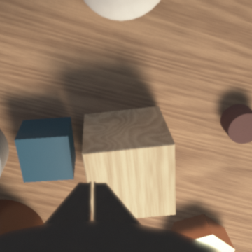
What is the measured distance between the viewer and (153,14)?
6.84 inches

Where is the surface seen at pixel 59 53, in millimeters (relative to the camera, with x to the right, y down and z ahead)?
(-37, -40, 178)

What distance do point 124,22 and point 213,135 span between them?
0.090m

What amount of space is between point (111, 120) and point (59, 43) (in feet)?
0.169

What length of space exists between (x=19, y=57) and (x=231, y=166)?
15.2 centimetres

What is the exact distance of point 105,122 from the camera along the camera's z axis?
0.184 meters

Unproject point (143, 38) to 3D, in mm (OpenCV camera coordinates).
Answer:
(9, -47, 179)

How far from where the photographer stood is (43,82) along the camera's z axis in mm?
185

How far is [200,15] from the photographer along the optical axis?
0.176m

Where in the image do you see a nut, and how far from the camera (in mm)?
(204, 231), 227 mm

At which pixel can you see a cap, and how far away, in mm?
[241, 123], 193 mm

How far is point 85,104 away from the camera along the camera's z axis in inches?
7.62

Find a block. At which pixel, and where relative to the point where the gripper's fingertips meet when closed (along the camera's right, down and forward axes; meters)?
[131,159], offset (0.016, -0.008, 0.038)

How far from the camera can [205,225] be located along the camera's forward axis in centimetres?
23.1

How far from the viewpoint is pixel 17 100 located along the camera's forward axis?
18.8 centimetres

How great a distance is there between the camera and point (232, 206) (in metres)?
0.240
